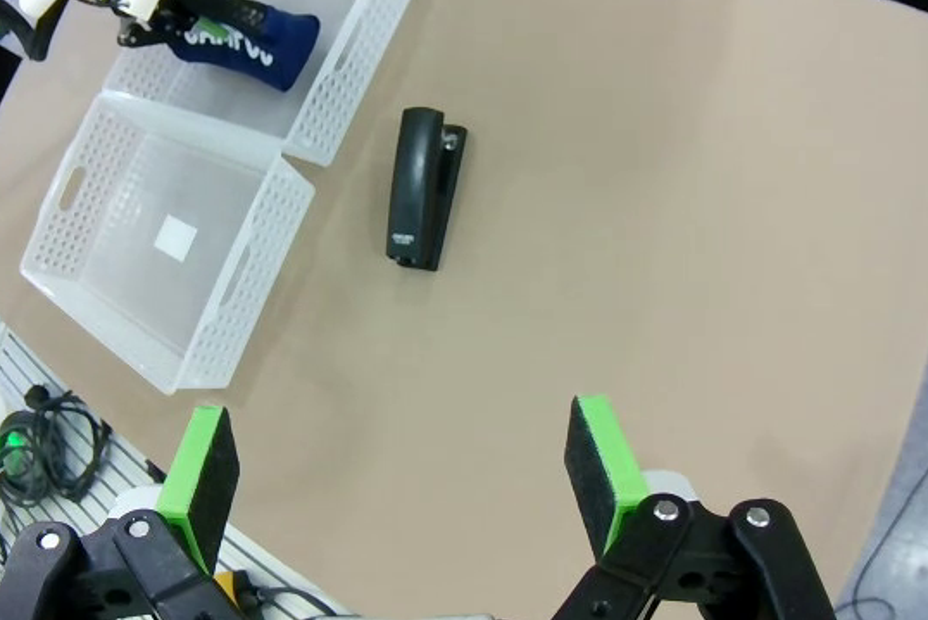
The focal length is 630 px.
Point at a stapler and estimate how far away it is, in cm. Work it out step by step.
Pixel: (421, 185)
Endpoints: (406, 267), (437, 111)
Apparent size = √((437 - 406)² + (267 - 111)²) = 159 px
Real size ≈ 11.6 cm
Distance = focal length × real size / apparent size = 630 × 11.6 / 159 = 46.0 cm
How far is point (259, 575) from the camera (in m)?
0.606
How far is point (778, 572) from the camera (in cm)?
7.2
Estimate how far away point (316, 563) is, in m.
0.444
